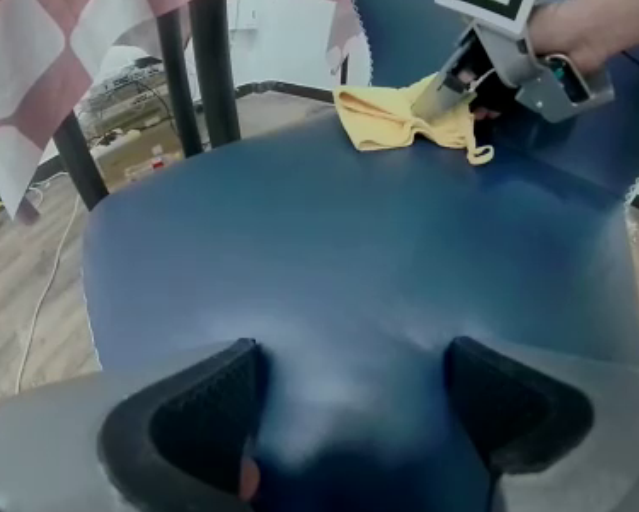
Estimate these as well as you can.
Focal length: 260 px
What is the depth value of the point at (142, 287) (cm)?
It's roughly 13.6 centimeters from the lens.
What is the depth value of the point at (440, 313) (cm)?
Somewhere near 12.1 centimeters.
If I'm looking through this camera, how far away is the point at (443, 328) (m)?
I'd estimate 0.116 meters.
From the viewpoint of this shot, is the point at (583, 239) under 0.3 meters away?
yes
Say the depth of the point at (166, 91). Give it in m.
The depth is 1.099 meters.
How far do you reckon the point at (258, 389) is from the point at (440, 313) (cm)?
Best guess: 9.2 centimeters.
